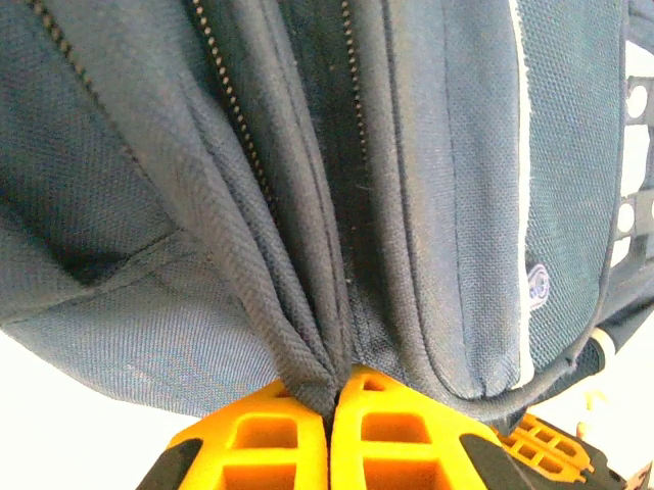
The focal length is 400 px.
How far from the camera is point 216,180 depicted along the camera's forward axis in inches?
2.61

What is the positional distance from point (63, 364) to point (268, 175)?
7.8cm

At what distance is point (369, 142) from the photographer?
0.078 metres

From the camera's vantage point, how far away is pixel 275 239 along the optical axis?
7.3 cm

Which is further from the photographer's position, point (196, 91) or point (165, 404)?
point (165, 404)

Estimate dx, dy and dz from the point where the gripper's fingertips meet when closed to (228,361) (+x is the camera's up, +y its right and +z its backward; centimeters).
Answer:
(0.2, -2.6, -1.4)

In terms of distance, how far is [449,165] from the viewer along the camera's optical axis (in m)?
0.085

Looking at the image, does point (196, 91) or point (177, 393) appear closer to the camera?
point (196, 91)

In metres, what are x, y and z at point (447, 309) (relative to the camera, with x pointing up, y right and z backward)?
(-0.016, 0.029, -0.092)

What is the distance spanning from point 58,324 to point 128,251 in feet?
0.092

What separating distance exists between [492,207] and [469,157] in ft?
0.044

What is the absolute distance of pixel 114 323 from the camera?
98mm

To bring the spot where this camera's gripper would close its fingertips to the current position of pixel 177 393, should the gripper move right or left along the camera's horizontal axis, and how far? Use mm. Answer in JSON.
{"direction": "left", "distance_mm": 42}

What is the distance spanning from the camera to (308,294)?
0.078 meters

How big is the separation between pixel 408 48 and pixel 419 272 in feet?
0.144

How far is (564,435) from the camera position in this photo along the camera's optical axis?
0.768ft

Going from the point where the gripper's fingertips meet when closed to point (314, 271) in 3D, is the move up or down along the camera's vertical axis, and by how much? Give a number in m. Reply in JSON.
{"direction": "up", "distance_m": 0.029}

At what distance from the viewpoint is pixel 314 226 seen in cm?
7.4

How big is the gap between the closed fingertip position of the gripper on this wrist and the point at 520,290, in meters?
0.055

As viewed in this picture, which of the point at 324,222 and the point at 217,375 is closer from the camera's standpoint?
the point at 324,222

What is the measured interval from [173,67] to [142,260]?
0.154 feet

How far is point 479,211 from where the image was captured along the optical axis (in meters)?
0.092

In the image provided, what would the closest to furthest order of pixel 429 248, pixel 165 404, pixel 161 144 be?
pixel 161 144 → pixel 429 248 → pixel 165 404

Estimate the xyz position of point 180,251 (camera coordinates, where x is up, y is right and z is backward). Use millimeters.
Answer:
(-2, -33, -92)

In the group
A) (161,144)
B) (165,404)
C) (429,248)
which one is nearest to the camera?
(161,144)

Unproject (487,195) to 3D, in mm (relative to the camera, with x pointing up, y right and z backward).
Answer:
(11, 38, -92)

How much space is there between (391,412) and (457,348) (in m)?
0.031
